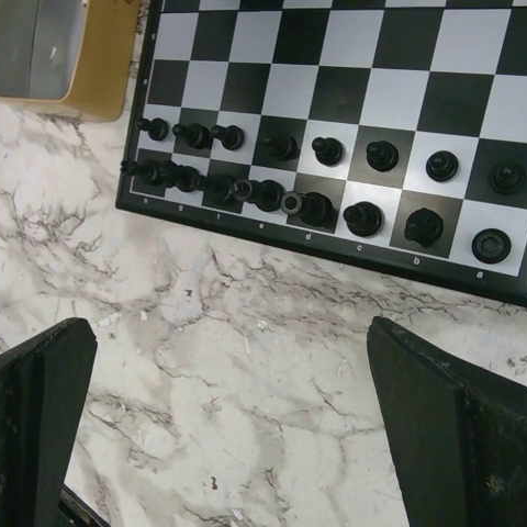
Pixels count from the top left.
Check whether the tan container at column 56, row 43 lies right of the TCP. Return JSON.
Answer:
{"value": false}
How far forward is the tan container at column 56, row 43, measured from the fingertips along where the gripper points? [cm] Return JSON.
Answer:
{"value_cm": 32.6}
